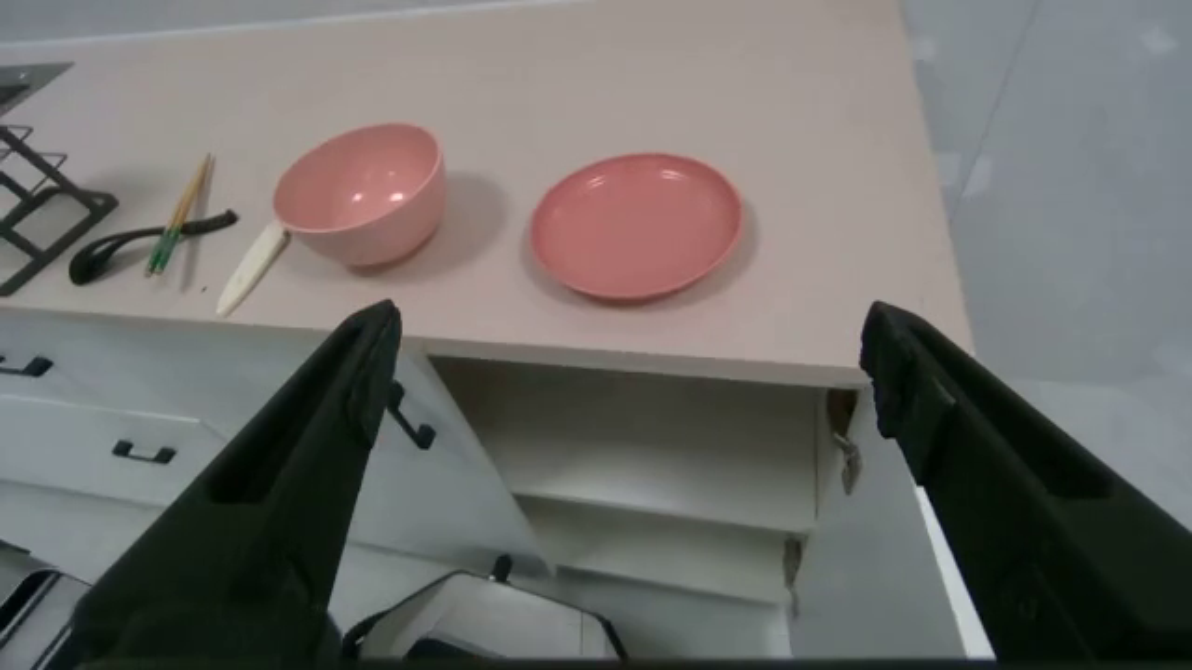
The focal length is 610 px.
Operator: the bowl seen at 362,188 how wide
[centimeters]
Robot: About 14.7 cm.
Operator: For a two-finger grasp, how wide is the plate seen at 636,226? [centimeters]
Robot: About 16.8 cm.
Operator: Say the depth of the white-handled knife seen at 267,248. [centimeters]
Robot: About 56.2 cm.
